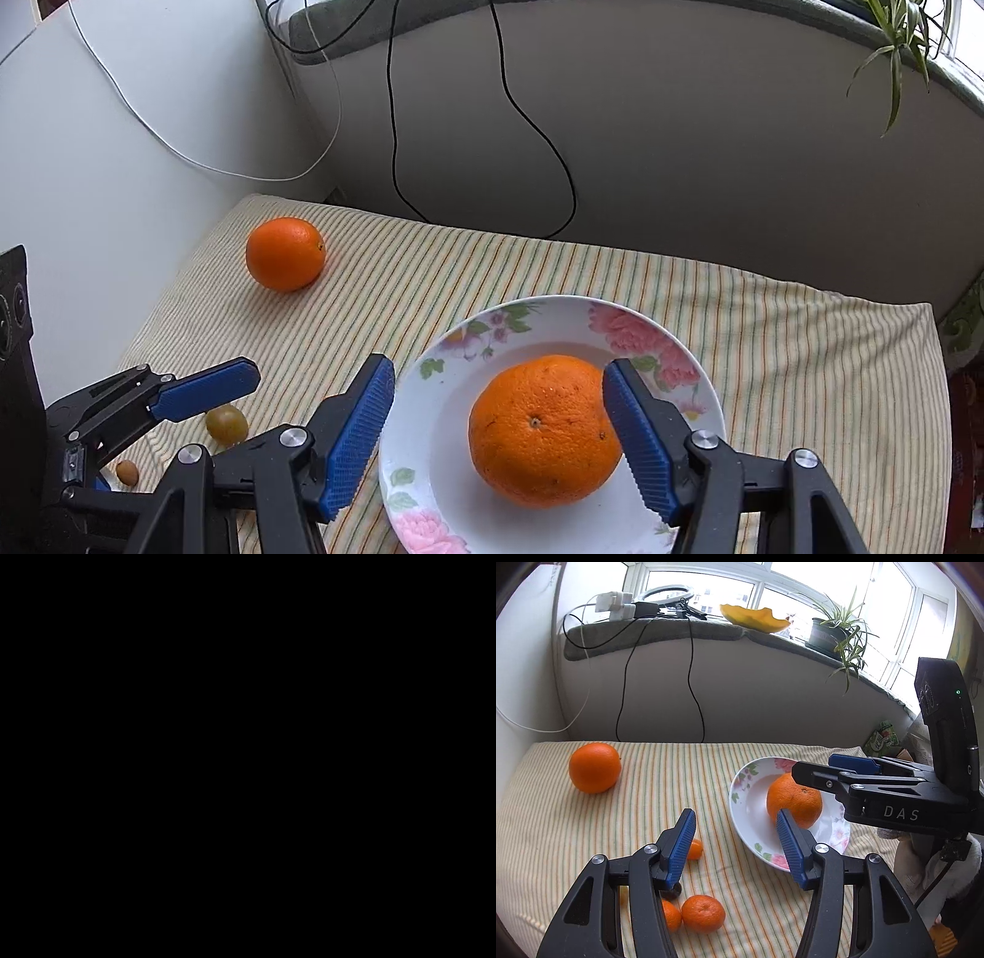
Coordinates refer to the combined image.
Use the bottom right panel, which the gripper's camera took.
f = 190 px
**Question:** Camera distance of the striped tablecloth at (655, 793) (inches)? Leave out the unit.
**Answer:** 9.0

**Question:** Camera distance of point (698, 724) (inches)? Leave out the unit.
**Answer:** 19.3

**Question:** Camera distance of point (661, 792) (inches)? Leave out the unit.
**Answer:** 9.1

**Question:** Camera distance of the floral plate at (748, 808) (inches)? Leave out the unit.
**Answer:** 9.1

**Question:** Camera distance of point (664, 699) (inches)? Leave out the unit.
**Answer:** 16.0

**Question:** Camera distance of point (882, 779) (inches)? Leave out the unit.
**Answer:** 3.3

